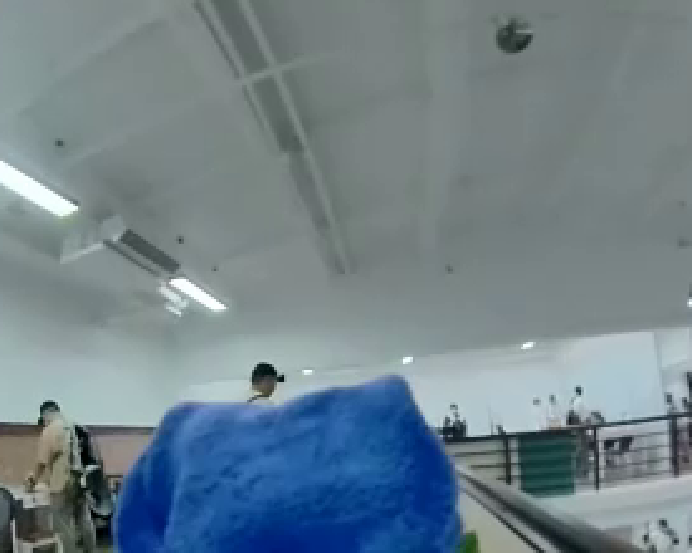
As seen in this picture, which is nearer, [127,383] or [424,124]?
[424,124]

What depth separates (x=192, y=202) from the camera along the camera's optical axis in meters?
3.583

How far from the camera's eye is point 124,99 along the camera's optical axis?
2362 mm

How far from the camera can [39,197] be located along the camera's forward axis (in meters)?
2.079

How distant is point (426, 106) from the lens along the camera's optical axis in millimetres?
3370

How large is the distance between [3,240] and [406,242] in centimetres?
473.8

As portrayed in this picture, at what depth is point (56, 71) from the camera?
195.1 cm

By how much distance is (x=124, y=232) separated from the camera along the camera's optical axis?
2.769 metres

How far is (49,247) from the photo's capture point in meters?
3.121

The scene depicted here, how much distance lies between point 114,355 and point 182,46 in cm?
394.4

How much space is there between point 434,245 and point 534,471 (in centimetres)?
318.1

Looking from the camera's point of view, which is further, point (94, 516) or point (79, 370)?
point (79, 370)

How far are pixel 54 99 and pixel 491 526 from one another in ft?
10.651

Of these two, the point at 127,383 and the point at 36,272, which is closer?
the point at 36,272

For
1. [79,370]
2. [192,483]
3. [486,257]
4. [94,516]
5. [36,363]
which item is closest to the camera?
[192,483]

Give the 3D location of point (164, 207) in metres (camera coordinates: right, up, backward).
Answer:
(-1.699, 0.748, -3.499)

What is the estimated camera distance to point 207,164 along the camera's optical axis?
10.546 ft

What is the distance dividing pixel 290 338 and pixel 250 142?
3.188 m

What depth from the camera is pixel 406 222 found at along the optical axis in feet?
16.053

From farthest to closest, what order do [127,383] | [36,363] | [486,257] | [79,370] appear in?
[486,257], [127,383], [79,370], [36,363]

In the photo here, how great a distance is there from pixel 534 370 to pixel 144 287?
5269 mm

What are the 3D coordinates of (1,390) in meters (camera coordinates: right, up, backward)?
(-3.303, -0.969, -2.574)

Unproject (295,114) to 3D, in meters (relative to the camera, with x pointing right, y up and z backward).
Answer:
(-0.316, 1.199, -2.850)
